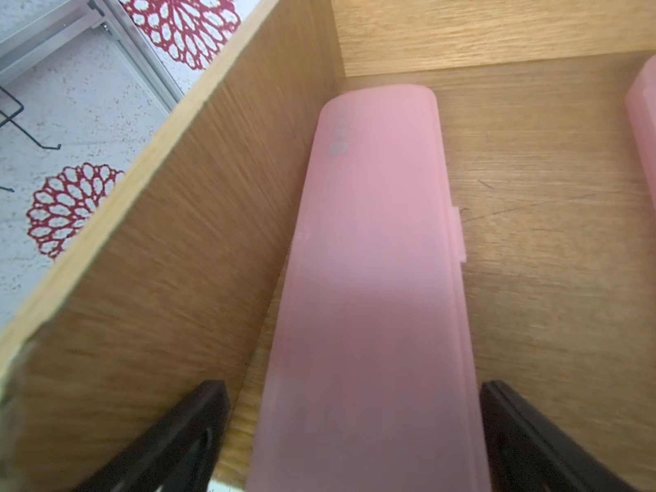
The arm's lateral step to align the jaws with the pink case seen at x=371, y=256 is 0.007 meters right.
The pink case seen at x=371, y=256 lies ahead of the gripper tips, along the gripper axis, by 0.037 meters.
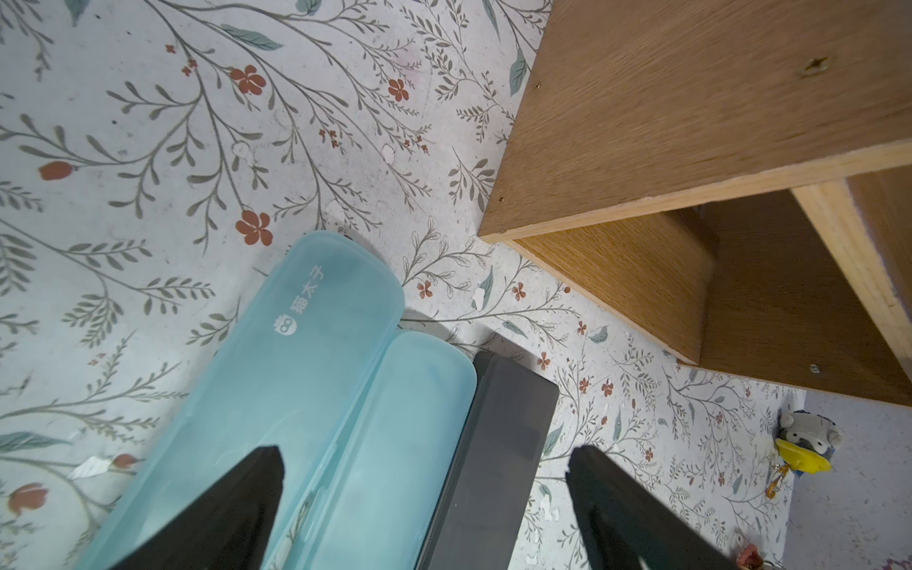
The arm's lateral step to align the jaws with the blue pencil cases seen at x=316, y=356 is 0.068 meters left.
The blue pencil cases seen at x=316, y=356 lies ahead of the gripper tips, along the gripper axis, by 0.084 meters.
